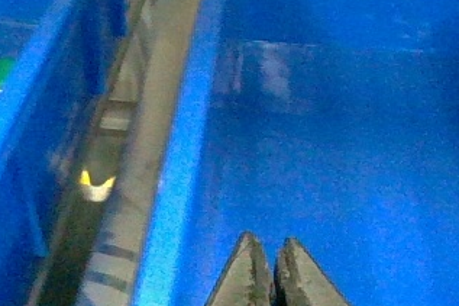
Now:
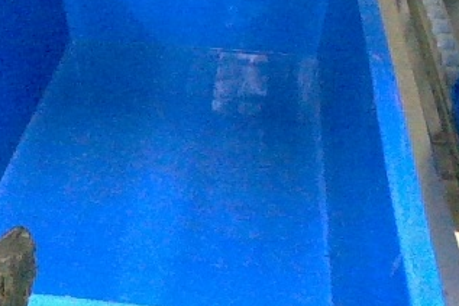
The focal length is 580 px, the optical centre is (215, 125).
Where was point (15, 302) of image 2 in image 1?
on the gripper
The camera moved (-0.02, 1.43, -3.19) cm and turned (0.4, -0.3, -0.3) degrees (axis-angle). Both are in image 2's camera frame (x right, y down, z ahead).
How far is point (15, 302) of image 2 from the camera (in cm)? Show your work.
Match in image 1: it moves with the camera, so can't triangulate
Depth ~ 9.1 cm
